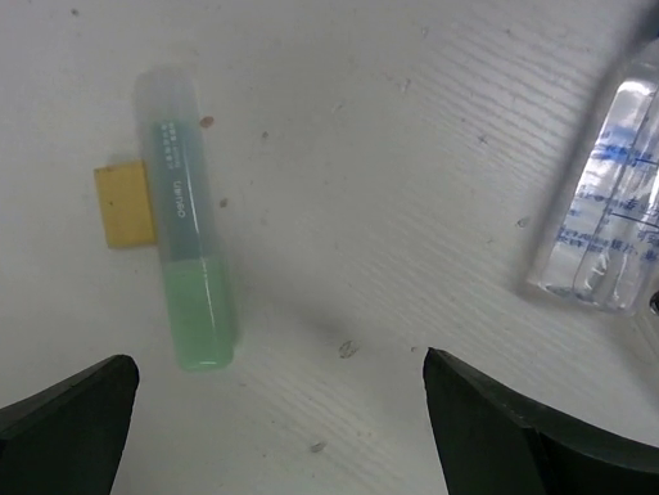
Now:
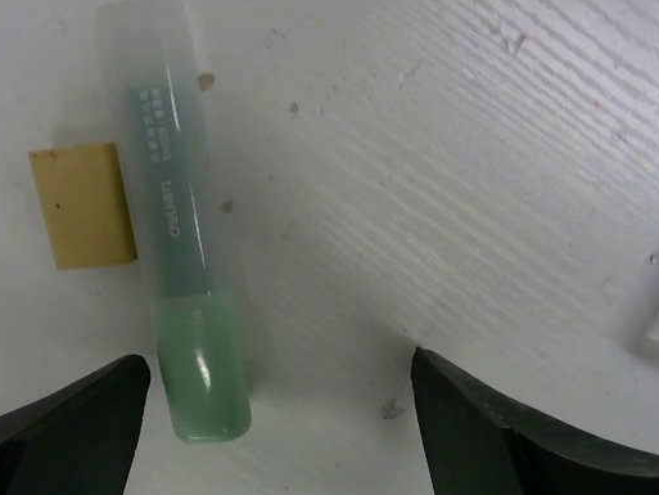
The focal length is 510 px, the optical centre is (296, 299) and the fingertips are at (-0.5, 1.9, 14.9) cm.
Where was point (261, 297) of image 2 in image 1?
[245, 264]
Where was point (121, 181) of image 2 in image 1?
[149, 185]
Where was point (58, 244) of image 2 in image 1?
[109, 230]
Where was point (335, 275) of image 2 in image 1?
[298, 247]
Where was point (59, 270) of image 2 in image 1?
[109, 249]
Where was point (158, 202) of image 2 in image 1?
[171, 195]
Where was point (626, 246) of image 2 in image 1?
[499, 214]
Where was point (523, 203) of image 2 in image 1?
[423, 189]
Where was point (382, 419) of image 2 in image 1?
[340, 359]
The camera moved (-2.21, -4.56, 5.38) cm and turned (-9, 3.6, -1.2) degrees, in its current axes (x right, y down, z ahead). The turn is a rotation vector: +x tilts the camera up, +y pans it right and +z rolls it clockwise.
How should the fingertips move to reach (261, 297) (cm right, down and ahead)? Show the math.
Match in image 1: (245, 264)
Lens distortion: small
Corrected for the turn = (245, 264) rotated by (9, -3.6, 1.2) degrees = (212, 180)
Disparity in y = 180 - 297 = -117 px
Pixels from centre = 180 - 299 = -119 px
Depth = (focal length · move down - pixels from centre · move ahead) / disparity = (510 · (-4.56) - (-119) · 5.38) / (-117) = (-2325.6 - (-640.22)) / (-117) = -1685.38 / (-117) = 14.4 cm
Right of the camera = (x - centre x) · depth / focal length = (261 - 296) · 14.4 / 510 = -1.0 cm
Down from the camera = (y - centre y) · depth / focal length = (297 - 299) · 14.4 / 510 = -0.1 cm
From the fingertips = (right, down, depth) - fingertips = (-1.0, -0.1, 14.4) - (-0.5, 1.9, 14.9) = (-0.5, -2.0, -0.5) cm
Between the fingers? maybe
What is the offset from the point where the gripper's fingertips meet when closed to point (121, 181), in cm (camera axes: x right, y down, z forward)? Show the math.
Match in image 1: (149, 185)
Lens distortion: small
Corrected for the turn = (149, 185) rotated by (9, -3.6, 1.2) degrees = (109, 90)
Disparity in y = 90 - 181 = -91 px
Pixels from centre = 90 - 299 = -209 px
Depth = (focal length · move down - pixels from centre · move ahead) / disparity = (510 · (-4.56) - (-209) · 5.38) / (-91) = (-2325.6 - (-1124.42)) / (-91) = -1201.18 / (-91) = 13.2 cm
Right of the camera = (x - centre x) · depth / focal length = (121 - 296) · 13.2 / 510 = -4.5 cm
Down from the camera = (y - centre y) · depth / focal length = (181 - 299) · 13.2 / 510 = -3.1 cm
From the fingertips = (right, down, depth) - fingertips = (-4.5, -3.1, 13.2) - (-0.5, 1.9, 14.9) = (-4.0, -5.0, -1.7) cm
Between the fingers? no
